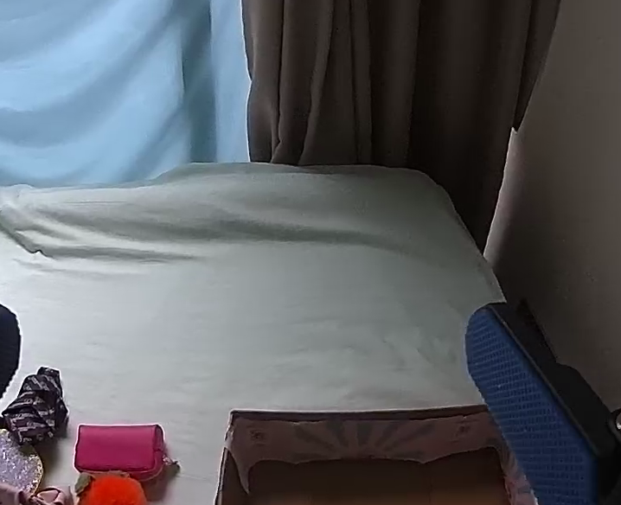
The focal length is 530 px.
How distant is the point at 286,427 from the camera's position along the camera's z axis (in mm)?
525

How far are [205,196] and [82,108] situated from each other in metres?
0.454

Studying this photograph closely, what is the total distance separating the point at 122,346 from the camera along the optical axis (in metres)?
0.689

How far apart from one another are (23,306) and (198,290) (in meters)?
0.271

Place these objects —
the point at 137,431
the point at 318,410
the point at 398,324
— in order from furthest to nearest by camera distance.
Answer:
the point at 398,324 > the point at 318,410 > the point at 137,431

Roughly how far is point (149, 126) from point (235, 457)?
86.4 cm

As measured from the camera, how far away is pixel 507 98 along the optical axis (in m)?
0.971

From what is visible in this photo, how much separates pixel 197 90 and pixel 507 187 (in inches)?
28.21

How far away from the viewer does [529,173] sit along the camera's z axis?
1006 mm

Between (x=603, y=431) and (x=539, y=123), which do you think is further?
(x=539, y=123)

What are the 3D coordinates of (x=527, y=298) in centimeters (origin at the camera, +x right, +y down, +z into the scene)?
(44.6, 10.8, 103.8)

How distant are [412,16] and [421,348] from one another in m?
0.594

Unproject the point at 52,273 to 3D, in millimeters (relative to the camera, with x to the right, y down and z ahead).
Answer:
(-405, 45, 779)

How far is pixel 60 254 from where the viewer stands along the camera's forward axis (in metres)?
0.811

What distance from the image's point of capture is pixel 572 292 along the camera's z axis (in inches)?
34.14

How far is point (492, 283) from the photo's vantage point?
2.607ft

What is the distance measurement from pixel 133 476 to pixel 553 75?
2.999ft

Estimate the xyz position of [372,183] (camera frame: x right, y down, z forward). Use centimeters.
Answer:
(10.9, -11.8, 93.0)

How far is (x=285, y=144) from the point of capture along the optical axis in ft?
3.198

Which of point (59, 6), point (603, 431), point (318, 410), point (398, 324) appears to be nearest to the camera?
point (603, 431)

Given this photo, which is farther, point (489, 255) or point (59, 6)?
point (489, 255)

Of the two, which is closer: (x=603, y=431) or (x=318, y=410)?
(x=603, y=431)

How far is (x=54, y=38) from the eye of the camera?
983 mm
